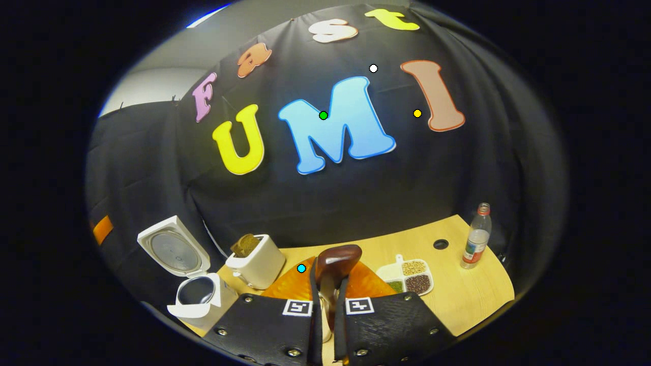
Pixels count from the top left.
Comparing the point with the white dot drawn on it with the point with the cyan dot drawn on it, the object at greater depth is the point with the white dot drawn on it.
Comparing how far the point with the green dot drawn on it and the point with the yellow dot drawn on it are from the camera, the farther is the point with the green dot drawn on it.
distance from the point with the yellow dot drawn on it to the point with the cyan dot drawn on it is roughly 51.2cm
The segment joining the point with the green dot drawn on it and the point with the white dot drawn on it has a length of 25.7cm.
